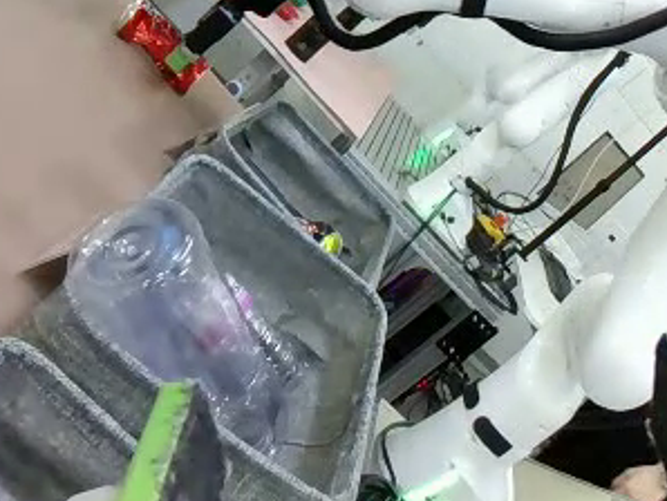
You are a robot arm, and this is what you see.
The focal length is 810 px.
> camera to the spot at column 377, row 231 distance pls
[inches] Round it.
~41 inches
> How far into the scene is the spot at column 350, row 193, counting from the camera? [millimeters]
~1037 millimeters
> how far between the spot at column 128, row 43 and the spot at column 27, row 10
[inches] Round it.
~7 inches
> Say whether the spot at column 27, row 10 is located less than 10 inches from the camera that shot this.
No
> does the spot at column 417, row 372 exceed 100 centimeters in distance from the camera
Yes
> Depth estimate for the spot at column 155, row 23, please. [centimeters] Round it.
~95 centimeters
